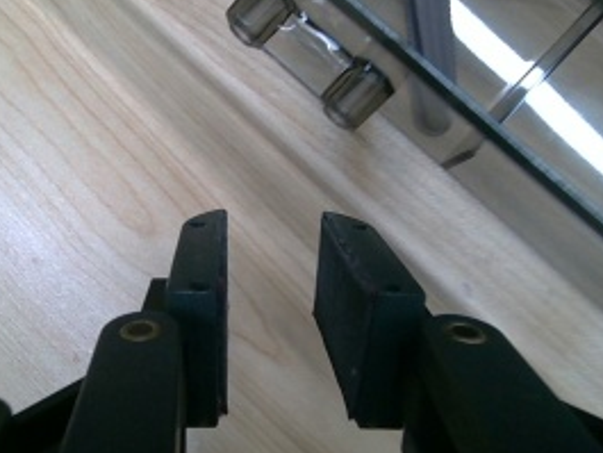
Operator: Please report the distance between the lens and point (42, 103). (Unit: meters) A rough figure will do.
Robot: 0.13
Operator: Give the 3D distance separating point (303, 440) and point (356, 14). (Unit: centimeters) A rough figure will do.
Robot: 10
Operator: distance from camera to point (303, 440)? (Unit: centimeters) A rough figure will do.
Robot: 13
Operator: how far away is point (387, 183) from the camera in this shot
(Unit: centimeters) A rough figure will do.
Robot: 14
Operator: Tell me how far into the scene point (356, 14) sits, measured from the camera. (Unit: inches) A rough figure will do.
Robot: 3
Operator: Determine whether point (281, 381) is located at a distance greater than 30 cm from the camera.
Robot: no
